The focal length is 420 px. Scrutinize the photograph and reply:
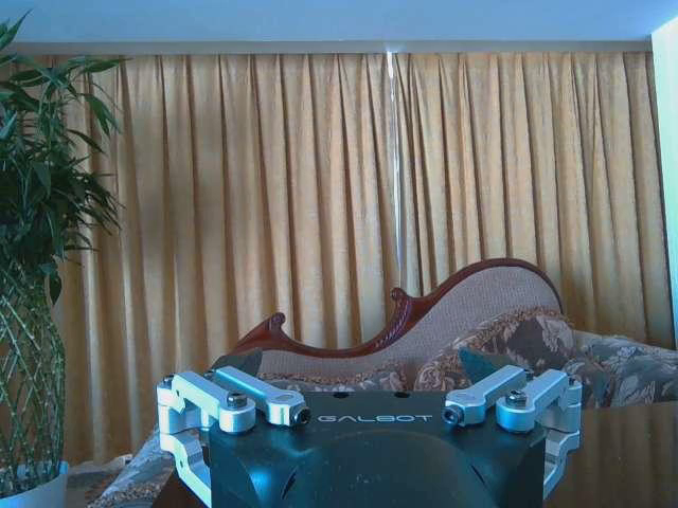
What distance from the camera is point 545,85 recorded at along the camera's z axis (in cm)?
265.5

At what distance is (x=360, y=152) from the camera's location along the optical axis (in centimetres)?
247.8

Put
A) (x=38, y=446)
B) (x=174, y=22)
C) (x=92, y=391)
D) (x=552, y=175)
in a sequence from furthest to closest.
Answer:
(x=552, y=175), (x=92, y=391), (x=174, y=22), (x=38, y=446)

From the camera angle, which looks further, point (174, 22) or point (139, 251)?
point (139, 251)

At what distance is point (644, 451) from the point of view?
60.0 cm

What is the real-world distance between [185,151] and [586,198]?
8.155 ft

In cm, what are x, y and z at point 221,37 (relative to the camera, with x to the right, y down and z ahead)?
(-60.8, -113.9, 212.6)

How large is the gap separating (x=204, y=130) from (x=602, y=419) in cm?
232.0

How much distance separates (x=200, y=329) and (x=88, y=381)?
658mm

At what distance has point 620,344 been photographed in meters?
1.613

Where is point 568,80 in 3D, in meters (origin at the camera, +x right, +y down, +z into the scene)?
(1.472, -1.155, 2.676)

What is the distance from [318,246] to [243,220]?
0.458 m

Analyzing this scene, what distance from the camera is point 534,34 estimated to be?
7.486ft

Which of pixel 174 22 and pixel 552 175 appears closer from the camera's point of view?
pixel 174 22

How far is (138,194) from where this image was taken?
7.705ft

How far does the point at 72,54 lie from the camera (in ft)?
7.497

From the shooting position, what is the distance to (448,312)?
6.325 feet

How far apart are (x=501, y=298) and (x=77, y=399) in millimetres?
2301

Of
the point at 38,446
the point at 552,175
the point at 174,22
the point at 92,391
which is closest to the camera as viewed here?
the point at 38,446

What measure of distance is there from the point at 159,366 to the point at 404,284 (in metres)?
1.482

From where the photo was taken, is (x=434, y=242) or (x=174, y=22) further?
(x=434, y=242)

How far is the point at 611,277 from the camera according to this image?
2.673m

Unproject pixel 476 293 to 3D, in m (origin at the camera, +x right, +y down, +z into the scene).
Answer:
(0.630, 0.160, 1.939)
